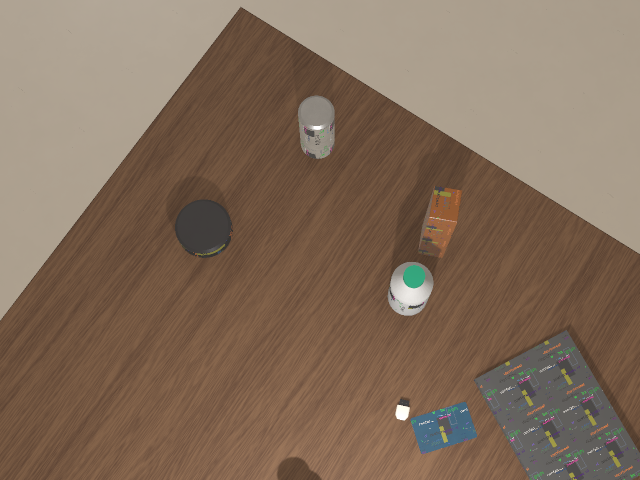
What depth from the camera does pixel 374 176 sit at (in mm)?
1599

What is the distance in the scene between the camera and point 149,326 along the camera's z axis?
60.75 inches

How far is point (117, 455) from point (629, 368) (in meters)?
0.762

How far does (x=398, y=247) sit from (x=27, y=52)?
121.3 cm

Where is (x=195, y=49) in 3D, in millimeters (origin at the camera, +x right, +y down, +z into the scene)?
(-287, -439, 2366)

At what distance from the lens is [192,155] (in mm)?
1612

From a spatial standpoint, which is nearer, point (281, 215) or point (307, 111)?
point (307, 111)

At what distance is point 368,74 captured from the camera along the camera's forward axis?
2.344 meters

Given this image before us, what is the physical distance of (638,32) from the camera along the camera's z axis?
2.362m

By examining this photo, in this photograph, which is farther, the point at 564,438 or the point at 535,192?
the point at 535,192

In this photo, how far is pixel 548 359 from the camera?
1.509m

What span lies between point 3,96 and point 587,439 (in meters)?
1.533

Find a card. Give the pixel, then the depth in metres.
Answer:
[443,428], 1.497 metres

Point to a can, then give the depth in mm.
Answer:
[317,126], 1479 mm

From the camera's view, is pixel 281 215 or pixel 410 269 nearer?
pixel 410 269

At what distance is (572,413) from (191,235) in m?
0.618

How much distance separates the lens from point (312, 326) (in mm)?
1540

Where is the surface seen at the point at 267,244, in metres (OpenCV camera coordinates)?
(-0.080, 0.007, 1.573)

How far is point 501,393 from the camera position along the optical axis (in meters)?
1.497
